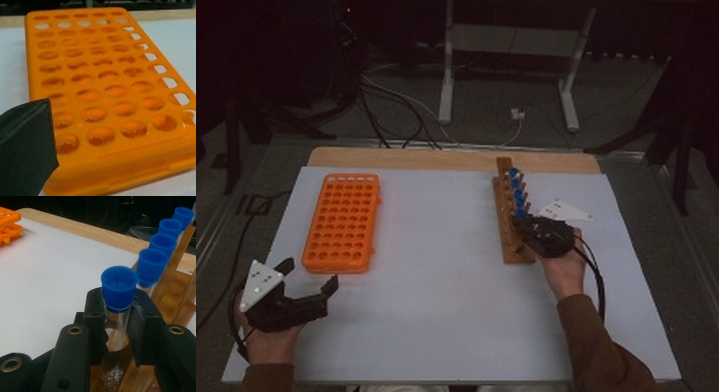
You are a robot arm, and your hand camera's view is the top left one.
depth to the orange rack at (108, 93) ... 21.4 centimeters.
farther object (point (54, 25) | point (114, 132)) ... Point (54, 25).
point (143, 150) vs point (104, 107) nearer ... Point (143, 150).
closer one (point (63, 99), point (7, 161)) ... Point (7, 161).
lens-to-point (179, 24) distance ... 43.1 centimeters.
